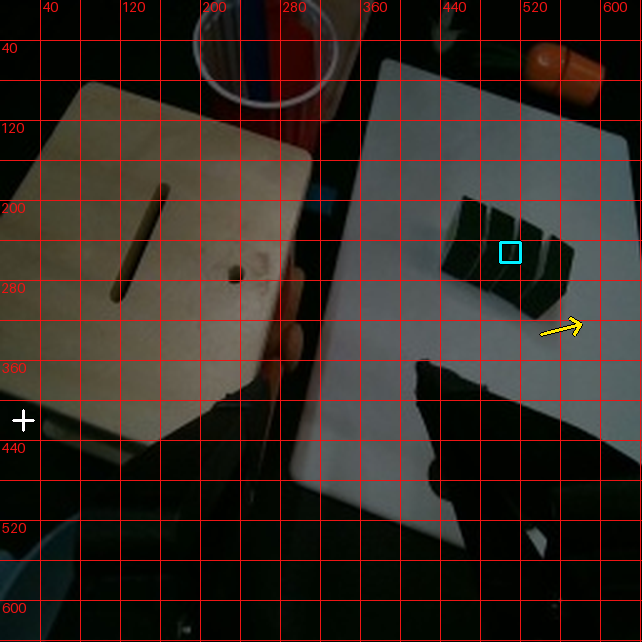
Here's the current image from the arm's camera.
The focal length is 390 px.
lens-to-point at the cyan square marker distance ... 29.1cm.
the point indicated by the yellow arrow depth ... 32.1cm.
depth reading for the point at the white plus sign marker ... 25.8cm.
